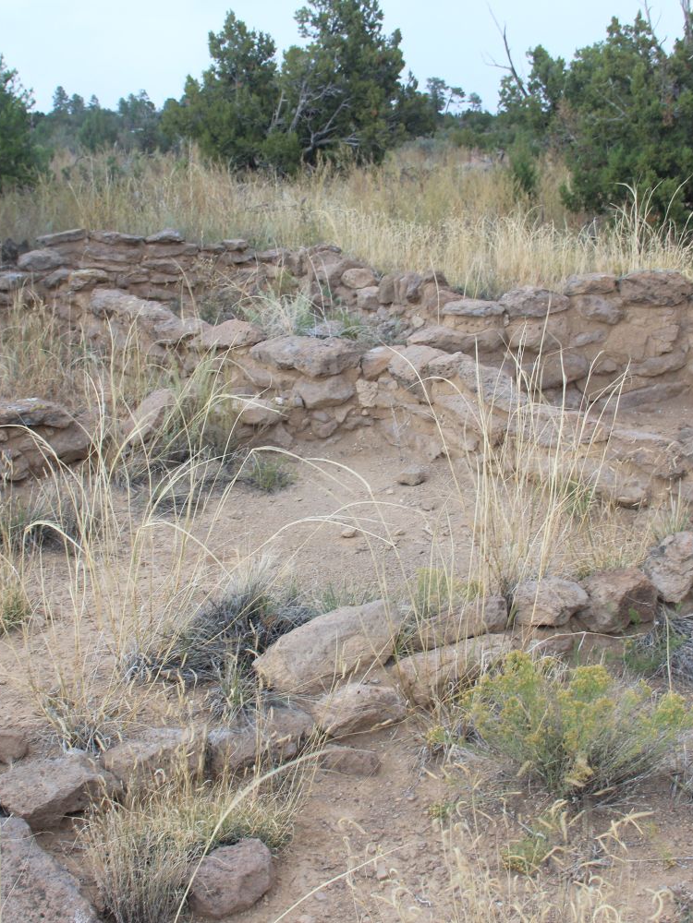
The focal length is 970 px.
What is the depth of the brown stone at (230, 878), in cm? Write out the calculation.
Edge pixels: (192, 879), (272, 879)
Real size ~ 19.7 cm
Apparent size = 272 - 192 = 80 px
Depth = focal length * real size / apparent size = 970 * 19.7 / 80 = 238.9 cm
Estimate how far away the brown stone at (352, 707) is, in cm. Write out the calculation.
Edge pixels: (314, 720), (403, 699)
Real size ~ 28.7 cm
Apparent size = sqrt((403 - 314)**2 + (720 - 699)**2) = 91 px
Depth = focal length * real size / apparent size = 970 * 28.7 / 91 = 305.9 cm
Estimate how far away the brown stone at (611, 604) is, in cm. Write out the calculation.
Edge pixels: (575, 614), (655, 614)
Real size ~ 29.5 cm
Apparent size = 655 - 575 = 80 px
Depth = focal length * real size / apparent size = 970 * 29.5 / 80 = 357.7 cm
